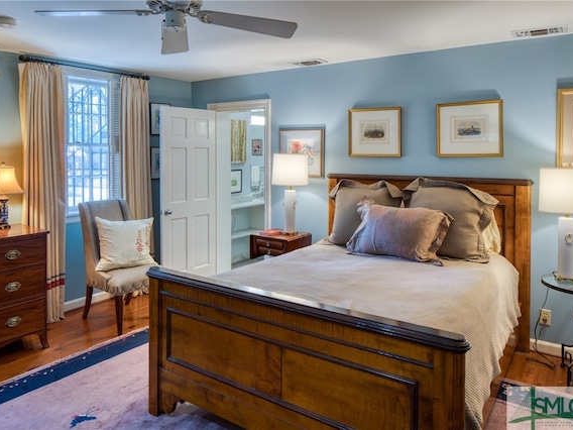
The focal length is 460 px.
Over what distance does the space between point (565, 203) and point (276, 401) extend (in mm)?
2199

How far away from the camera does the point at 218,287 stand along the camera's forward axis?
7.04 ft

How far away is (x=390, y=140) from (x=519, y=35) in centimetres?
121

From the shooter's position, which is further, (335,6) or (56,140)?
(56,140)

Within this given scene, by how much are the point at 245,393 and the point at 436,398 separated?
34.9 inches

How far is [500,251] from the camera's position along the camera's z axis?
341 centimetres

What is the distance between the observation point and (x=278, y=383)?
77.1 inches

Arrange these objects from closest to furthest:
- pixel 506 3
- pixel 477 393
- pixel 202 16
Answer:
pixel 477 393 < pixel 202 16 < pixel 506 3

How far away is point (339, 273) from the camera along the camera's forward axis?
274 centimetres

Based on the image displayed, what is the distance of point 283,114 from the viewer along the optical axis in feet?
15.2

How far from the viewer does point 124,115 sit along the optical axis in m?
4.57

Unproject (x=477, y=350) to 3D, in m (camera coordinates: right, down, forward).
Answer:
(0.82, 0.58, 1.96)

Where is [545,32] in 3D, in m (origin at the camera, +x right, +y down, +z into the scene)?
(1.76, -1.24, 3.12)

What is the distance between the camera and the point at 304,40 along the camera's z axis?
342cm

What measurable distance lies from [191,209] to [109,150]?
992mm

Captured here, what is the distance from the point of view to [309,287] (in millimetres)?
2449

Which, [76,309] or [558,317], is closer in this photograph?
[558,317]

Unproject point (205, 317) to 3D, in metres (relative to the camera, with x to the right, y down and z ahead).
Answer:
(-0.39, 0.49, 2.22)

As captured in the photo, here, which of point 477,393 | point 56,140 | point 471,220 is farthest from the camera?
point 56,140

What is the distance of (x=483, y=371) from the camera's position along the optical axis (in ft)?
6.30

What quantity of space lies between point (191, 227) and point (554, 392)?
3.49 metres

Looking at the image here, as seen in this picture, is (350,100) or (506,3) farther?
(350,100)

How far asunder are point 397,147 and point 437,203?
2.78 feet
